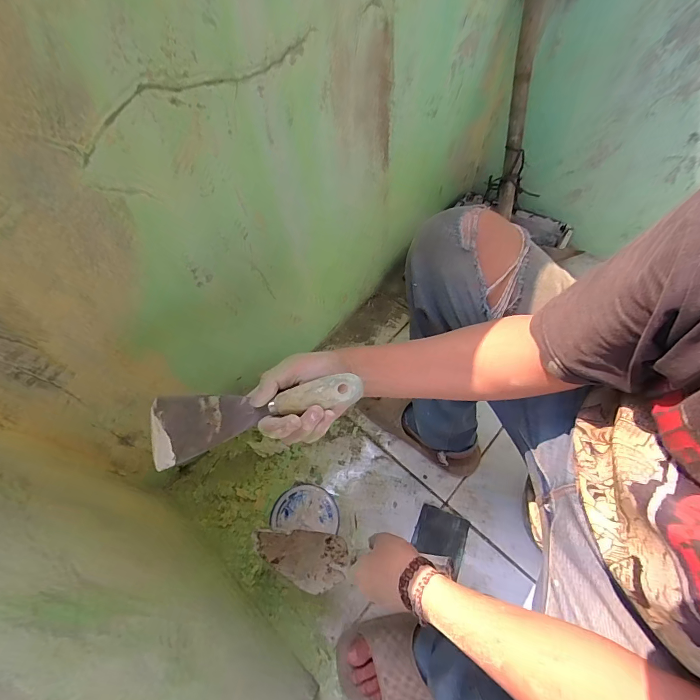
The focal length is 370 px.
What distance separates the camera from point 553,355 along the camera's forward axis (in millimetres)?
341

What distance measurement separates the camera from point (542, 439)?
1.423 ft

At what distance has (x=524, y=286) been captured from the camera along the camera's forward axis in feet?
1.376

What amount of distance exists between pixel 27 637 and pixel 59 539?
0.116m

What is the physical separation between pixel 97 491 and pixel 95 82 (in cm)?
45.9

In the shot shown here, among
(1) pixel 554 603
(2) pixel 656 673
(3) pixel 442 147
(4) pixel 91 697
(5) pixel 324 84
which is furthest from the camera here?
(3) pixel 442 147

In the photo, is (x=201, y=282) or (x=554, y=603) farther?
(x=201, y=282)

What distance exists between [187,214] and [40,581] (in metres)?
0.365

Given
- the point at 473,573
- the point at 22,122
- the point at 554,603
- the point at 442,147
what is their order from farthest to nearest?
the point at 442,147, the point at 473,573, the point at 554,603, the point at 22,122

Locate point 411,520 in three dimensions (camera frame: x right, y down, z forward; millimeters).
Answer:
(109, 306, 660)

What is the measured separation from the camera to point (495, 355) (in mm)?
363

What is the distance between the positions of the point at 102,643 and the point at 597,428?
467 mm

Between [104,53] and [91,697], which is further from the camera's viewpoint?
[104,53]

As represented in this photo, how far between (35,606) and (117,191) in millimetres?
351

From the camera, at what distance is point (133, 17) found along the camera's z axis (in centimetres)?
30.2

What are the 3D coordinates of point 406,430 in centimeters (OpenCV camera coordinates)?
(10.6, 15.1, 68.9)

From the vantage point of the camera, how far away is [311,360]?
1.174 ft

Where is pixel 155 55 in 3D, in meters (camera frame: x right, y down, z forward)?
(-0.172, -0.260, 0.326)

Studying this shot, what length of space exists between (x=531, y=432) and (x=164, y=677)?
0.430 meters

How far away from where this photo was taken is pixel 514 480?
0.696 metres

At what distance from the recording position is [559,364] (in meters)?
0.339

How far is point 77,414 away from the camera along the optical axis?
464 mm

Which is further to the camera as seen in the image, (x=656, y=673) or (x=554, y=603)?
(x=554, y=603)
